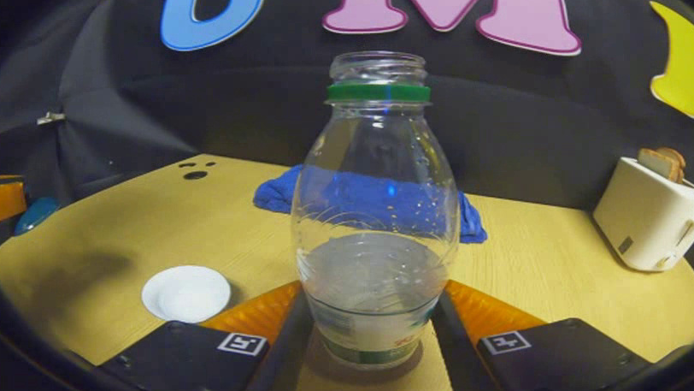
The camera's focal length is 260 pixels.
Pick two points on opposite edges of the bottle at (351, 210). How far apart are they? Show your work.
Real size ≈ 6.5 cm
Endpoints: (291, 210), (459, 210)
Apparent size = 459 - 291 = 168 px
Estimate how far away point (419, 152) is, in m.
0.088
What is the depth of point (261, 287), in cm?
23.6
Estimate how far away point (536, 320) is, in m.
0.080
